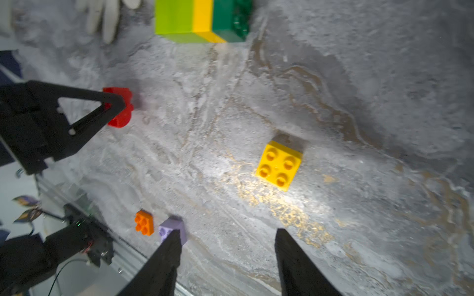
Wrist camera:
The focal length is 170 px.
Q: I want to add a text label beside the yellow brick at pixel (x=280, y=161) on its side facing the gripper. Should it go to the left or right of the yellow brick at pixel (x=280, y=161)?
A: Left
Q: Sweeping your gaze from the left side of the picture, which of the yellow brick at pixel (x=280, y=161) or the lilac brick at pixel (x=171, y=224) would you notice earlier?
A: The lilac brick
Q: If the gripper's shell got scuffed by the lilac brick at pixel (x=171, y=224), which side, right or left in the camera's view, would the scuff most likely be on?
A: Left
